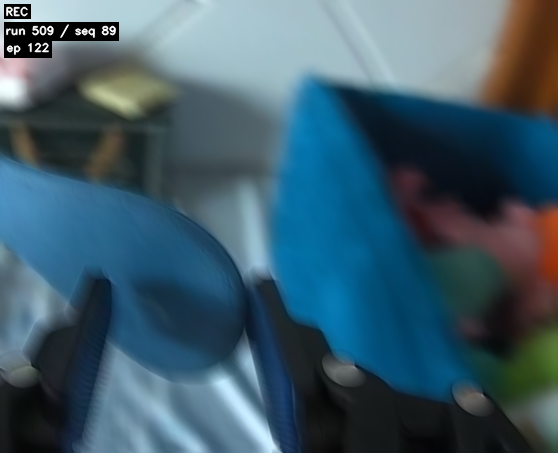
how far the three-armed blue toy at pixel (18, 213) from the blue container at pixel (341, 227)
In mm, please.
270
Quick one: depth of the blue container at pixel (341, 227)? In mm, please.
354
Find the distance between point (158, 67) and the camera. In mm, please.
646
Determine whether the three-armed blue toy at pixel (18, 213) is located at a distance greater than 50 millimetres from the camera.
Yep.
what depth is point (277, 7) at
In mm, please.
626
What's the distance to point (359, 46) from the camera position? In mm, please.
704
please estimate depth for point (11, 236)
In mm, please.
118
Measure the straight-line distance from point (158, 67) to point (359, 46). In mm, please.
339
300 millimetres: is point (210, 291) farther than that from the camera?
Nope.
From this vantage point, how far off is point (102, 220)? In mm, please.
115
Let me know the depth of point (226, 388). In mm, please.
481
